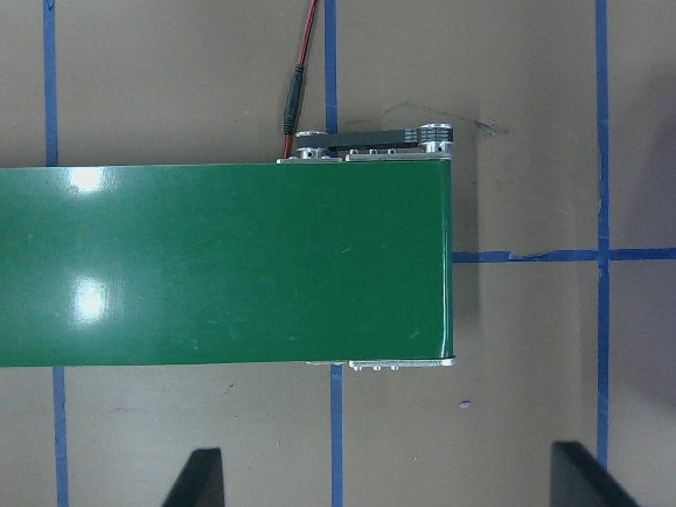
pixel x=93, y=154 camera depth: 0.472 m
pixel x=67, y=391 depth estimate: 0.480 m
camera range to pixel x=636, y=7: 0.467 m
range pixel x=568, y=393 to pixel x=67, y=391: 0.446 m
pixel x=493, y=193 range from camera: 0.473 m
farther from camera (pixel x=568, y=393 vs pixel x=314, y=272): pixel x=568, y=393
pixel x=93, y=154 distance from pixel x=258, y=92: 0.153 m
